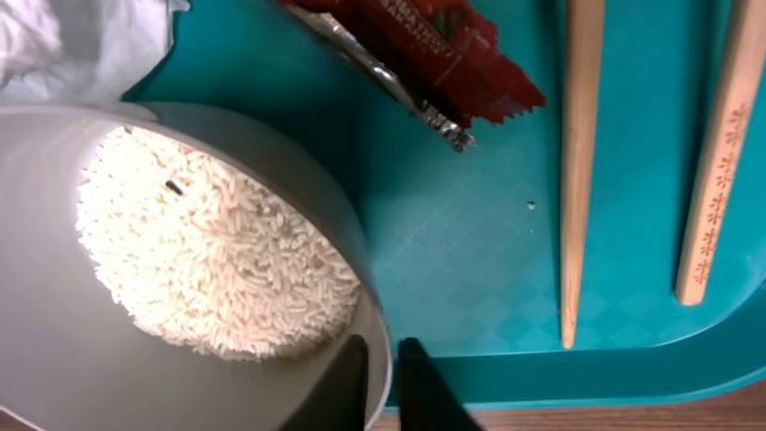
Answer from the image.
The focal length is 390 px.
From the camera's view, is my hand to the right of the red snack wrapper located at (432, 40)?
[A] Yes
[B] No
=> B
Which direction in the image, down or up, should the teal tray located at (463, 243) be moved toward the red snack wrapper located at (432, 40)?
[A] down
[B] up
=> B
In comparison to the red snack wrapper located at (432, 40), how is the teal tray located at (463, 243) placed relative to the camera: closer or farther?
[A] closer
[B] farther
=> B
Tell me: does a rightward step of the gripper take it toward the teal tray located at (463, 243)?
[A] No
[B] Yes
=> B
